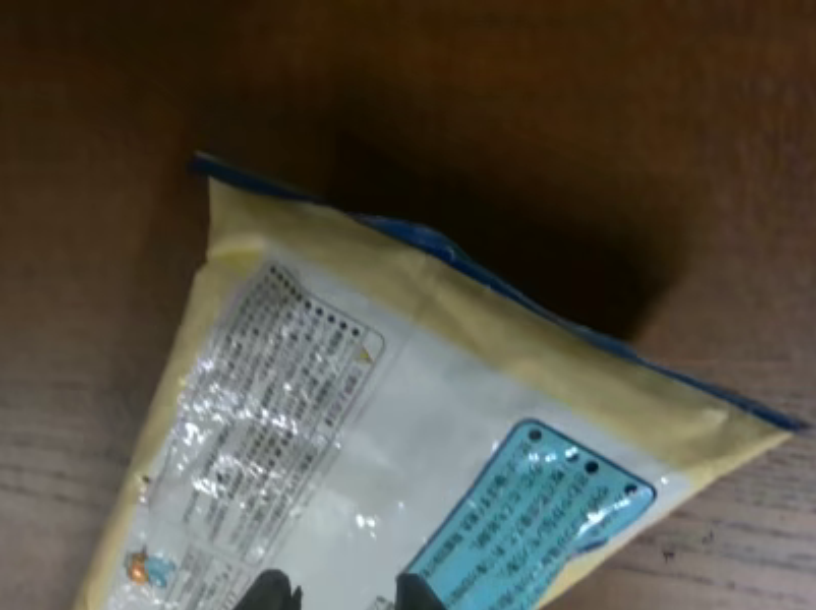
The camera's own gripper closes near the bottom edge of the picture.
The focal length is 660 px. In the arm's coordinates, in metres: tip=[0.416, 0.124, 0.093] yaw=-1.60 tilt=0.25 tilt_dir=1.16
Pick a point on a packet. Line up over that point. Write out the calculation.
Packet: at (399, 428)
Going straight down, the gripper lands at: (397, 443)
Error right in the picture ≈ 0.001 m
Error up in the picture ≈ 0.004 m
Picture right, in the arm's axes = (cos(yaw), sin(yaw)) = (cos(-1.60), sin(-1.60)) = (-0.029, -1.000)
Picture up, in the arm's axes = (-sin(yaw), cos(yaw)) = (1.000, -0.029)
Move = error right · picture right + error up · picture up = 0.001 · (-0.029, -1.000) + 0.004 · (1.000, -0.029) = (0.004, -0.001) m
Target = tip + move = (0.416, 0.124) + (0.004, -0.001) = (0.420, 0.123) m
Distance to move = √(0.004² + (-0.001)²) = 0.004 m
Lined up before the move (within 0.02 m)? 0.004 < 0.02, so yes
